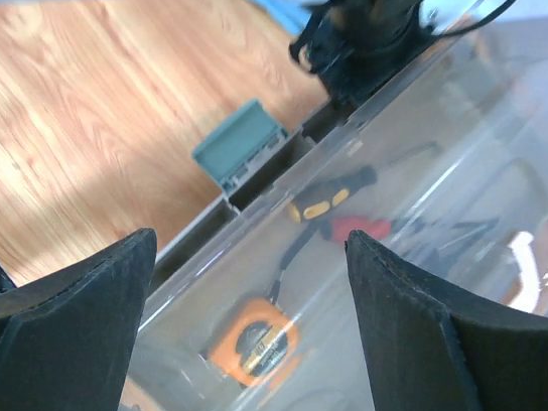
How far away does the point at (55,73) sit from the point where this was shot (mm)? Somewhere near 441 millimetres.
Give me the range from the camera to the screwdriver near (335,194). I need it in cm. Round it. That's 31 centimetres.
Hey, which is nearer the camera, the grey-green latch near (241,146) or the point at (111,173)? The grey-green latch near (241,146) is in front.
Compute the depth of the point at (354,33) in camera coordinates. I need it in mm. The camera is 260 millimetres from the point at (354,33).
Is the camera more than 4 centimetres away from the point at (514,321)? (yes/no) Yes.
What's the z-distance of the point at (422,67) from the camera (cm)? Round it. About 32 centimetres from the camera.
